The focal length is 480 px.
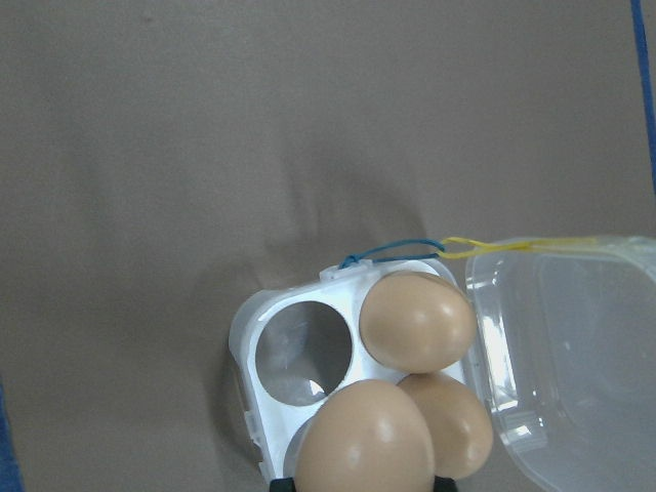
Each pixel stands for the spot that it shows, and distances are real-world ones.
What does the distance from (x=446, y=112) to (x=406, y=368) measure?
14.0cm

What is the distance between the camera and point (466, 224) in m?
0.261

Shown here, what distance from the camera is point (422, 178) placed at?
0.249 meters

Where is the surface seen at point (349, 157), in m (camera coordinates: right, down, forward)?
(0.010, -0.045, 0.232)

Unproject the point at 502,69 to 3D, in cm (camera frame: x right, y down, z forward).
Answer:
(9.9, -10.2, 27.1)

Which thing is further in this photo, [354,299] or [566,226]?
[566,226]

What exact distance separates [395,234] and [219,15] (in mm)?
129

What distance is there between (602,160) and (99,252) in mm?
295

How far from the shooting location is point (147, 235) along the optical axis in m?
0.195

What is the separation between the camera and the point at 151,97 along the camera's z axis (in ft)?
0.642

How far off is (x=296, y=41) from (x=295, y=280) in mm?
111

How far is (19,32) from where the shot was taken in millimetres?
177

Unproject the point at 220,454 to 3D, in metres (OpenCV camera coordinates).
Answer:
(-0.047, 0.090, 0.208)

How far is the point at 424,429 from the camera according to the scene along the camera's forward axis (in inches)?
6.01

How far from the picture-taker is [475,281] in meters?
0.228

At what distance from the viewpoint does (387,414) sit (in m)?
0.147

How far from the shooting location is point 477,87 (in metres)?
0.263

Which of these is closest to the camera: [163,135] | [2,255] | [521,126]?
[2,255]

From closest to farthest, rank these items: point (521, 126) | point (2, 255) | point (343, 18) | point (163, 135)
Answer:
point (2, 255), point (163, 135), point (343, 18), point (521, 126)

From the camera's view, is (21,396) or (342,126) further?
(342,126)

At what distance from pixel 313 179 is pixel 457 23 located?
0.123 meters

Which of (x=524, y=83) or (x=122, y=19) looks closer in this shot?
(x=122, y=19)
